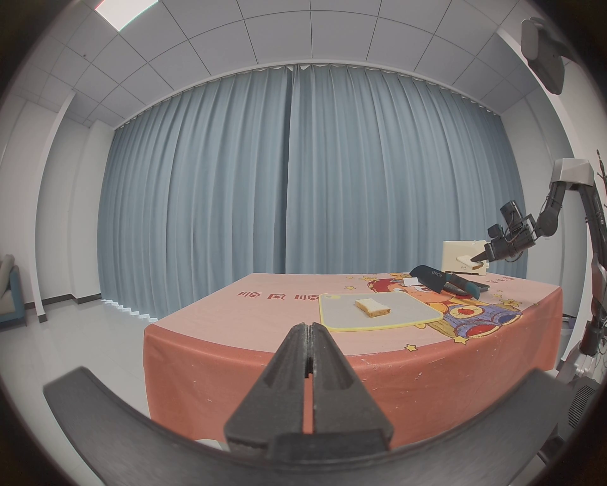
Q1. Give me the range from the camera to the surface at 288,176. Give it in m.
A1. The depth is 1.2 m.

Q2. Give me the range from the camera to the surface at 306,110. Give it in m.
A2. The depth is 1.3 m.

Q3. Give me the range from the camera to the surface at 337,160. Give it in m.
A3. The depth is 1.2 m.

